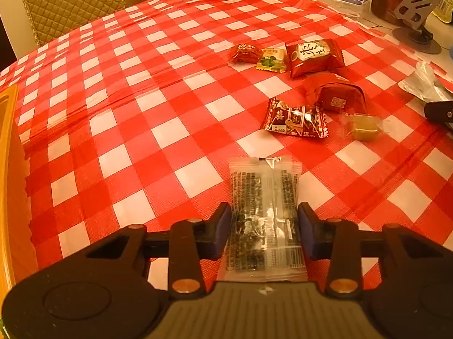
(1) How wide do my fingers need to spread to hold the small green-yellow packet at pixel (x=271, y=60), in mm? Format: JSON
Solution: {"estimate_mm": 31}
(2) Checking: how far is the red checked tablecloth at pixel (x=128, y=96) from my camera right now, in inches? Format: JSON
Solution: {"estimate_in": 10.4}
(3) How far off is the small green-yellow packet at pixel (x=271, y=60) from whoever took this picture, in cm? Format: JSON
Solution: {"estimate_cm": 28.8}
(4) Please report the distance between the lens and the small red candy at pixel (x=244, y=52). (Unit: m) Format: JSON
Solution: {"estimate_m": 0.292}
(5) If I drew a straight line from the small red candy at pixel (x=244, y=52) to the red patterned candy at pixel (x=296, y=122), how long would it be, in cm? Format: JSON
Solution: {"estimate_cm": 12.3}
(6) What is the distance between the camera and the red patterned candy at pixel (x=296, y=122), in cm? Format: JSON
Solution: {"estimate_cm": 21.8}
